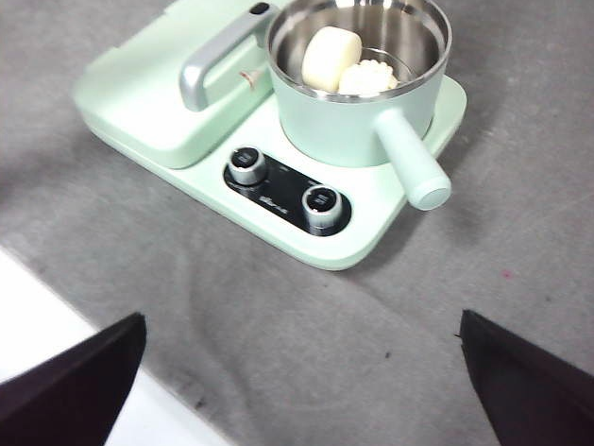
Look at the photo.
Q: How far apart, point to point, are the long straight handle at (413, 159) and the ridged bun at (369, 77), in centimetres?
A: about 10.4 centimetres
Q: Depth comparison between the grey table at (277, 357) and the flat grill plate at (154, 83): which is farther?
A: the flat grill plate
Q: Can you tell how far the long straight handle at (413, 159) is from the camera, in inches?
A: about 12.4 inches
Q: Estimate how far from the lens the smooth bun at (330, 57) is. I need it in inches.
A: about 15.1 inches
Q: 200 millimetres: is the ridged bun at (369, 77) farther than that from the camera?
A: yes
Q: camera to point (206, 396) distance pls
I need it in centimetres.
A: about 35.3 centimetres
